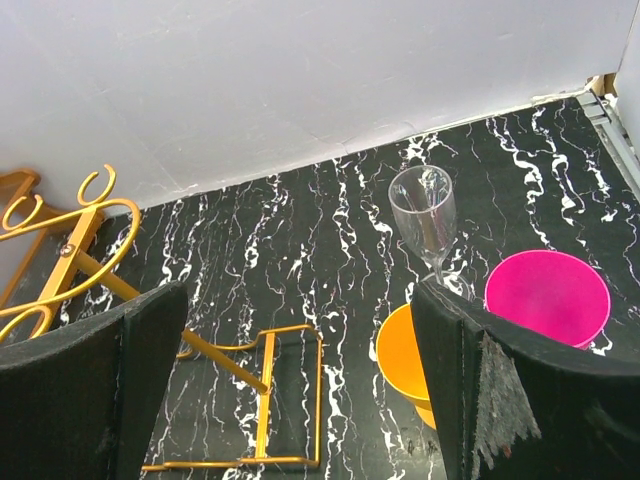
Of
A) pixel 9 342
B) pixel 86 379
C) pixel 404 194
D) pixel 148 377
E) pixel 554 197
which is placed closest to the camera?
pixel 86 379

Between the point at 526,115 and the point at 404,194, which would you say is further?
the point at 526,115

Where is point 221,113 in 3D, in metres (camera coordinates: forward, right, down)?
(0.669, -0.169, -0.222)

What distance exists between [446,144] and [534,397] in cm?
61.6

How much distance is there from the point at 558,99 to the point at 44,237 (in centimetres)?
106.7

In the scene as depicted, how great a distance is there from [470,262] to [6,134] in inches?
32.51

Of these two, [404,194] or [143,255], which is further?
[143,255]

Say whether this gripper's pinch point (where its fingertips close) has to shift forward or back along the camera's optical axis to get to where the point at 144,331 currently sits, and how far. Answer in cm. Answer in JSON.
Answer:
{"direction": "back", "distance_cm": 4.0}

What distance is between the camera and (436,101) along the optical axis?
64.0 centimetres

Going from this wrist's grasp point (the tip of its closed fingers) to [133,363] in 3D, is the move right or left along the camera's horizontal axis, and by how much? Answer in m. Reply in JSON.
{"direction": "left", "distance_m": 0.041}

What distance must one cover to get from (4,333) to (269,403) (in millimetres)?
341

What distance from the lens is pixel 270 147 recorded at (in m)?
0.720

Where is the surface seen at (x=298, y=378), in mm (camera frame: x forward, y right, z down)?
(503, -28, 172)

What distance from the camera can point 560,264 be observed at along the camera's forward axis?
1.028 feet

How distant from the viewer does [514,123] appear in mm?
608

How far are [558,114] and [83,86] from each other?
0.749 meters

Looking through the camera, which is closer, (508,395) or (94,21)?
(508,395)

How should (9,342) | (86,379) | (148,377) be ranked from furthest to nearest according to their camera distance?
(9,342)
(148,377)
(86,379)

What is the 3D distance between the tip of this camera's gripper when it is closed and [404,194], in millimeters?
232

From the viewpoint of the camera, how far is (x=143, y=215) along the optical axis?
2.667 feet

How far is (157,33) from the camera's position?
1.853ft

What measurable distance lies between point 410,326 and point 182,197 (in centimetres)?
60.8

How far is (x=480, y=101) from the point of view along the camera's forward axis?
63.5 cm

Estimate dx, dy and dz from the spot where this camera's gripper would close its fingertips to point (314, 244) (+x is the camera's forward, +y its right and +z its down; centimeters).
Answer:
(46.5, -0.2, -1.6)

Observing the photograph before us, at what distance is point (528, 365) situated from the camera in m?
0.072

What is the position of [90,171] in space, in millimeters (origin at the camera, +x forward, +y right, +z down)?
(781, -461, -145)

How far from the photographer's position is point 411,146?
65.8cm
